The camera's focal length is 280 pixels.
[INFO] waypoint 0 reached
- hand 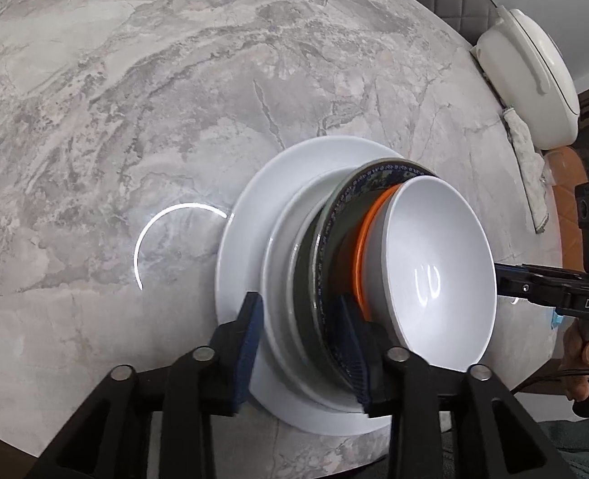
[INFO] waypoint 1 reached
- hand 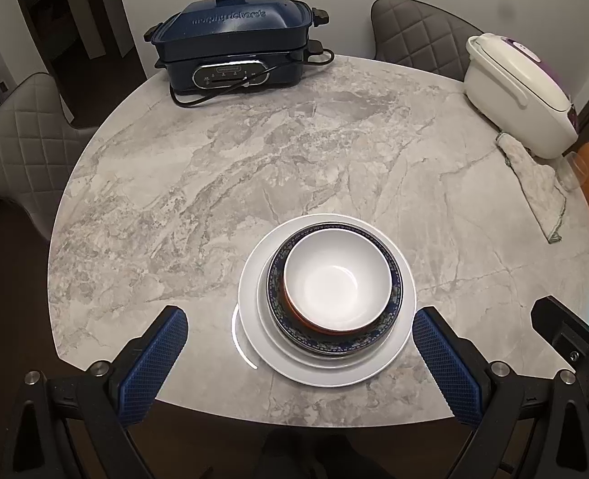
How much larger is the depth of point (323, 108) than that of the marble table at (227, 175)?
Roughly 77 mm.
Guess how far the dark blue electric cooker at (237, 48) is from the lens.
Roughly 431 mm.
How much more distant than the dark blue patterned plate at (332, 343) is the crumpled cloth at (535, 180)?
Roughly 153 mm.
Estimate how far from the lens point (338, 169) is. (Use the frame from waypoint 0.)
Roughly 183 mm.
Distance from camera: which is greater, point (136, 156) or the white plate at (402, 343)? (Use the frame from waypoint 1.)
Point (136, 156).
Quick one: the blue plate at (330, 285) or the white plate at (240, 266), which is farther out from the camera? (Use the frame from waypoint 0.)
The white plate.
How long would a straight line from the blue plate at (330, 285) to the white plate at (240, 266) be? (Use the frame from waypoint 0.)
Roughly 53 mm.
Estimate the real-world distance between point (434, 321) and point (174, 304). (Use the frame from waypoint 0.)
Roughly 162 mm.
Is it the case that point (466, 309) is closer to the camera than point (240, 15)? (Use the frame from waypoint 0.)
Yep.
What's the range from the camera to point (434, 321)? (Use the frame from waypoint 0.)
Roughly 157 mm.
